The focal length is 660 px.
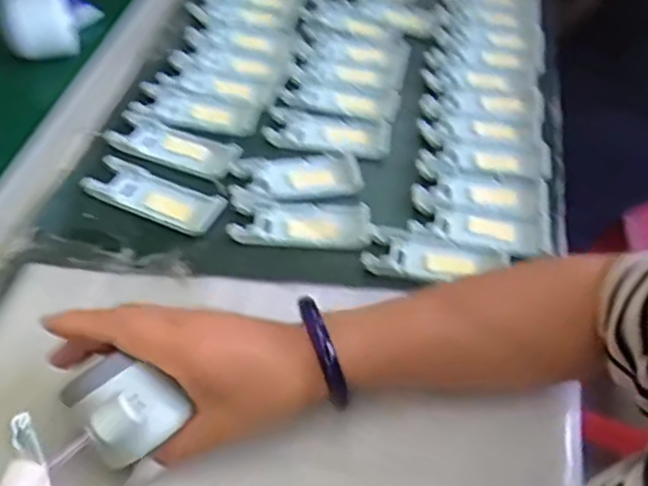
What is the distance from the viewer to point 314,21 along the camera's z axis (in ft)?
2.316

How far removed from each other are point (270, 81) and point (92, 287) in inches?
10.73

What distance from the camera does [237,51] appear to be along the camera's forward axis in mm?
664

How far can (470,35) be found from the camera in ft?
2.313

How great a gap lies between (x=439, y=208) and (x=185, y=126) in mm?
236

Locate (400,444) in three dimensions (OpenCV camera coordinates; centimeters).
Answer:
(4.4, 11.7, 38.5)

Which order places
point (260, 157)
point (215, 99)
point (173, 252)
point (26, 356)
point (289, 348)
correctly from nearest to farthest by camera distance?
1. point (289, 348)
2. point (26, 356)
3. point (173, 252)
4. point (260, 157)
5. point (215, 99)

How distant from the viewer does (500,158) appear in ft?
1.873

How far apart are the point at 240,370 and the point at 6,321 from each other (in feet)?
0.599

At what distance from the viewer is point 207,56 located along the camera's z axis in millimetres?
651

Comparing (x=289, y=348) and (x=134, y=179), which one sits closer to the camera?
(x=289, y=348)

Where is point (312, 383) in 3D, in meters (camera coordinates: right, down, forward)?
(-0.006, 0.077, 0.365)

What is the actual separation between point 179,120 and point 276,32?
16.3 cm

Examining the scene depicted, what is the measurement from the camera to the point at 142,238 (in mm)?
509

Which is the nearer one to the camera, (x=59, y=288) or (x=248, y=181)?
(x=59, y=288)

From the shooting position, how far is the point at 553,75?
67.1 centimetres

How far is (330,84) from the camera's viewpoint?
63.9 cm

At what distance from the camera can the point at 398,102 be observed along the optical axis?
2.002ft

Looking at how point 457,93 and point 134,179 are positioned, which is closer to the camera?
point 134,179

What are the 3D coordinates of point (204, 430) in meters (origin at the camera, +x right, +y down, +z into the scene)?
(-0.066, 0.103, 0.366)

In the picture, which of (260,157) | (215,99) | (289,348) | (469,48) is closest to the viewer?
(289,348)

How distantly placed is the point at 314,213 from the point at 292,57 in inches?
8.21

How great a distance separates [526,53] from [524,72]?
0.130ft
